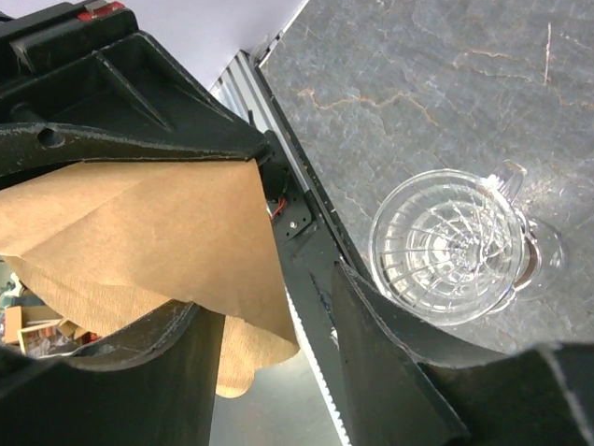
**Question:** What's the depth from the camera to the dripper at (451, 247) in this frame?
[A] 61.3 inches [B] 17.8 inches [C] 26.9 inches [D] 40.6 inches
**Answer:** B

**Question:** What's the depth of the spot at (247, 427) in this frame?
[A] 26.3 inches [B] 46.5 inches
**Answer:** A

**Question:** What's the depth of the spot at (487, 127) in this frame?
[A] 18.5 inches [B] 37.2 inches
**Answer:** A

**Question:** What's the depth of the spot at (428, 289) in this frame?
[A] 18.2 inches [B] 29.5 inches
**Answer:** A

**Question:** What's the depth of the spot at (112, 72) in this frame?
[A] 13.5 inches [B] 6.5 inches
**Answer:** B

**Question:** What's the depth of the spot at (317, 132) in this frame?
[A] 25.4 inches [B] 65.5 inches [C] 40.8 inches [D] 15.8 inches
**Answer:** A

